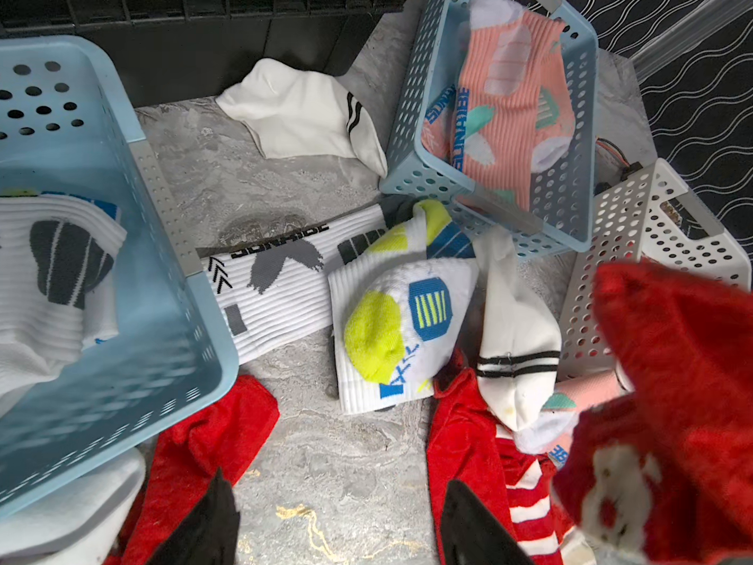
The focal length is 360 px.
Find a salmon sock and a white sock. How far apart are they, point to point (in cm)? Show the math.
Salmon sock: at (513, 41), depth ~ 35.7 cm
White sock: at (301, 113), depth ~ 33.6 cm
Gap in the image plane ~ 22.5 cm
Depth gap = 35.7 - 33.6 = 2.1 cm
Total distance = sqrt(gap in the image plane**2 + depth gap**2) = sqrt(22.5**2 + 2.1**2) = 22.6 cm
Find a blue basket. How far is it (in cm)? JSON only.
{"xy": [159, 372], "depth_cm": 25.6}
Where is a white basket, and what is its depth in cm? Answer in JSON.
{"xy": [636, 232], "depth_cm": 39.8}
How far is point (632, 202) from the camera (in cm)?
43.0
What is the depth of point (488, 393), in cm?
30.8
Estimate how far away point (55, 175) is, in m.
0.254
